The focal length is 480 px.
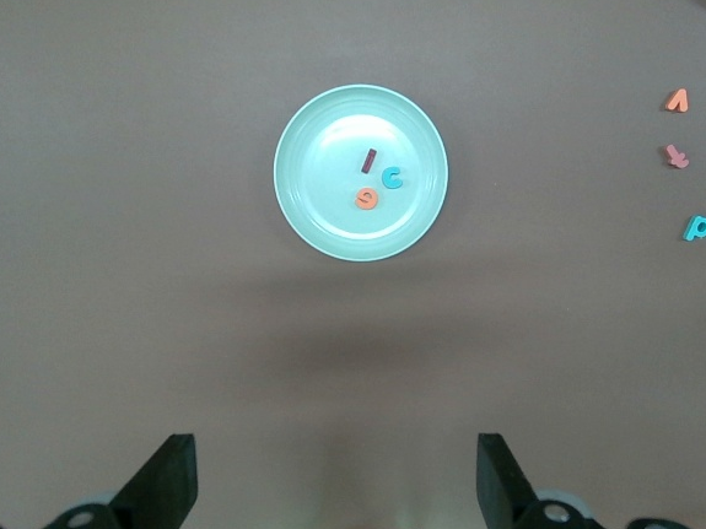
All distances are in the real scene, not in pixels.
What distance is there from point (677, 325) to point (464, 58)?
429 millimetres

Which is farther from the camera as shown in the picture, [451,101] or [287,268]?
[287,268]

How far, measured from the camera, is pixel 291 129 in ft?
1.75

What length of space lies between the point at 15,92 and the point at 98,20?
0.13 meters

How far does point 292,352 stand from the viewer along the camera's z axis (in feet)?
2.02

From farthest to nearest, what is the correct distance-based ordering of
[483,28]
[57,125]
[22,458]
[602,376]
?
[22,458] > [602,376] > [57,125] > [483,28]

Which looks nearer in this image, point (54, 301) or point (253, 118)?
point (253, 118)

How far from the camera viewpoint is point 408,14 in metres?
0.52

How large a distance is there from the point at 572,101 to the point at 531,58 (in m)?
0.07

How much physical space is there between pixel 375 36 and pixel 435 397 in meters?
0.45

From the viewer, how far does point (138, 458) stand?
65.7 cm

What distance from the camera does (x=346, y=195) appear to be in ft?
1.85

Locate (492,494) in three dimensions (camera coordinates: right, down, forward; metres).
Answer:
(0.039, 0.064, 0.131)

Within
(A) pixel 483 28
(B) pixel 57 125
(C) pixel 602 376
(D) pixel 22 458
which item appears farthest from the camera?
(D) pixel 22 458

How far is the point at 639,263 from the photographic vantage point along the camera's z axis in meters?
0.58

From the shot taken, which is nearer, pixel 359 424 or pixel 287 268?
pixel 287 268

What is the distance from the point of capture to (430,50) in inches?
20.93

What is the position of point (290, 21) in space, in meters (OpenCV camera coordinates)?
(-0.070, -0.271, 0.530)

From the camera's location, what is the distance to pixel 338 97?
529 millimetres

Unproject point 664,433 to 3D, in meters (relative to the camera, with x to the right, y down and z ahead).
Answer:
(0.422, 0.229, 0.624)

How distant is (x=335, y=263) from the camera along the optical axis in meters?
0.59

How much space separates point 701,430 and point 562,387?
205 millimetres

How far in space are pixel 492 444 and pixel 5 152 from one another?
65.5cm
